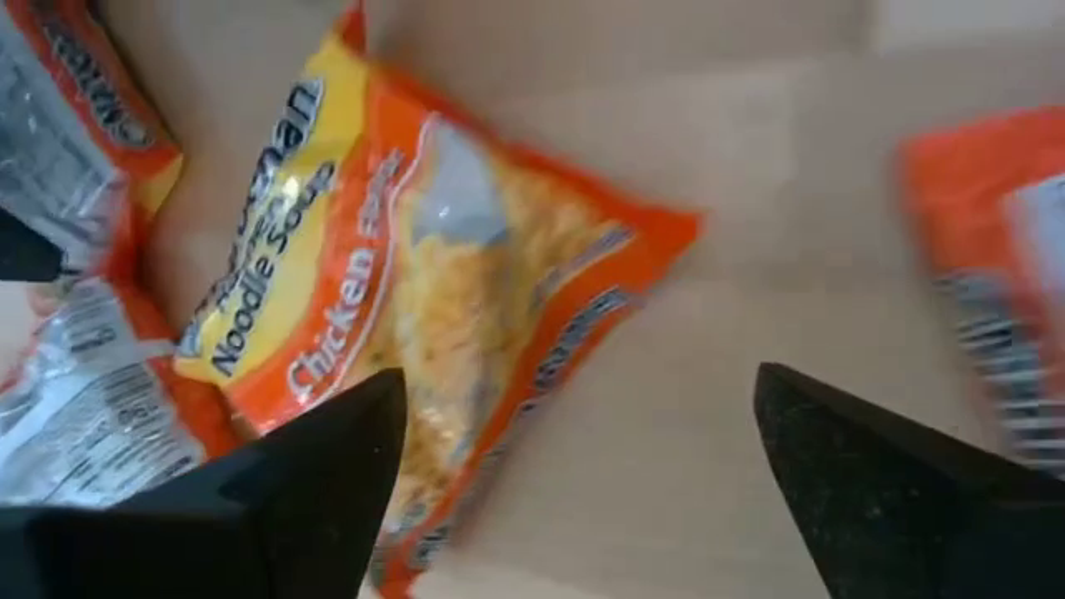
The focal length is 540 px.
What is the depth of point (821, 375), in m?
0.131
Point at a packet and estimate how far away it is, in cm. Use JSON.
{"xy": [438, 257], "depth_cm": 13.7}
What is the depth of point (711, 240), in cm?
13.9
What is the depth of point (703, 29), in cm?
13.6
